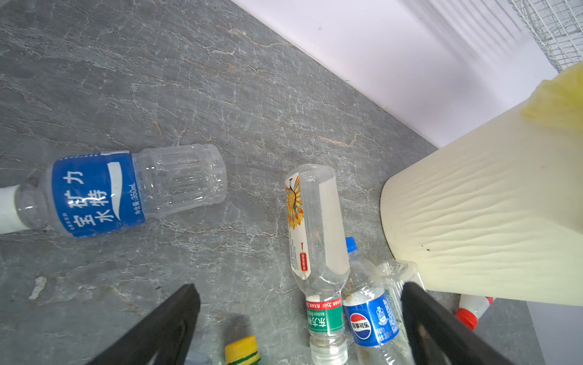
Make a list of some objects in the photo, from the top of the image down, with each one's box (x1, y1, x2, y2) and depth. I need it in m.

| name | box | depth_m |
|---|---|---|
| cream trash bin | [380, 103, 583, 305] | 0.235 |
| clear plastic container | [0, 144, 227, 237] | 0.152 |
| clear plastic container | [284, 164, 349, 365] | 0.224 |
| clear plastic container | [342, 238, 414, 365] | 0.234 |
| clear plastic container | [377, 259, 425, 336] | 0.288 |
| white bottle with red cap | [456, 294, 495, 331] | 0.398 |

